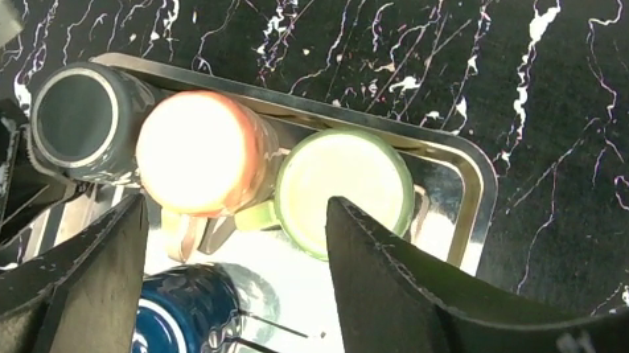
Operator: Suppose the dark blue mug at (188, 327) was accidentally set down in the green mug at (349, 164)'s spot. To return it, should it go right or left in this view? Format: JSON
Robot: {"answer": "left"}
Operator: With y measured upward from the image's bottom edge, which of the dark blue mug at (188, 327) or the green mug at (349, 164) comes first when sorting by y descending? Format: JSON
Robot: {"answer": "the green mug"}
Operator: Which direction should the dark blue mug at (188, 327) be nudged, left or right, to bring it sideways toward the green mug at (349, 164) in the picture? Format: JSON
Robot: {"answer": "right"}
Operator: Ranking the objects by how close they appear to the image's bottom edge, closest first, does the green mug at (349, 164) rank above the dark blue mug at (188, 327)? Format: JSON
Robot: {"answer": "no"}
